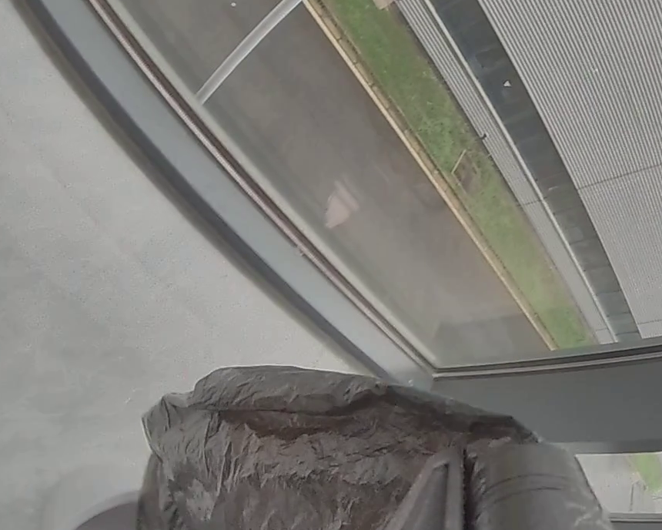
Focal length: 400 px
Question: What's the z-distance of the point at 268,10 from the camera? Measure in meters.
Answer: 0.432

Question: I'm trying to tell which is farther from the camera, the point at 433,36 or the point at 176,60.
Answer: point at 176,60

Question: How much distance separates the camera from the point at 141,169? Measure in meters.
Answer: 0.565

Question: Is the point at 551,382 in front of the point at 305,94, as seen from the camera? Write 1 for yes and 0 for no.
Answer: 0

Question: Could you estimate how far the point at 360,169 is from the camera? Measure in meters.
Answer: 0.561

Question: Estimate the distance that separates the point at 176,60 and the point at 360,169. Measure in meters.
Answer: 0.311

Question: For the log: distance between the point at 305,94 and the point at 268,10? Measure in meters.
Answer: 0.116

